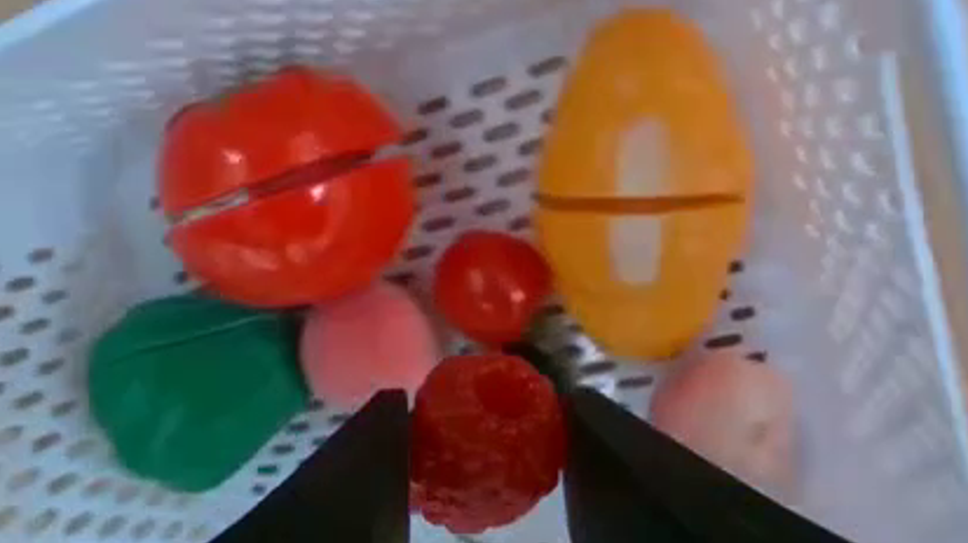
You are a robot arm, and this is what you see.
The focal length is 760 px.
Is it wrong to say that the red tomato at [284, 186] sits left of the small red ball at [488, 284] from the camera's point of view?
No.
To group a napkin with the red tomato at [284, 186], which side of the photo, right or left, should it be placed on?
Left.
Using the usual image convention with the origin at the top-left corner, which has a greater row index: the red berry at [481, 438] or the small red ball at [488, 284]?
The red berry.
